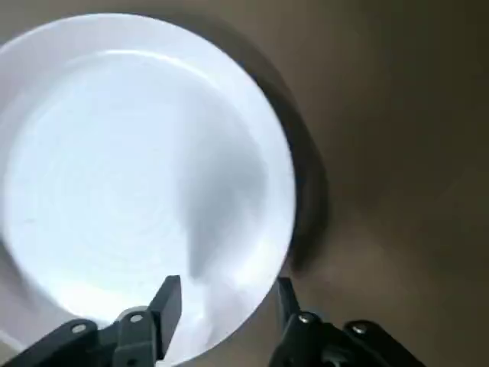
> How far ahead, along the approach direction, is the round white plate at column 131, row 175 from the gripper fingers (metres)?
around 0.013 metres
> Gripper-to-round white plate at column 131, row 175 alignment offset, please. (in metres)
left 0.054 metres; up 0.059 metres
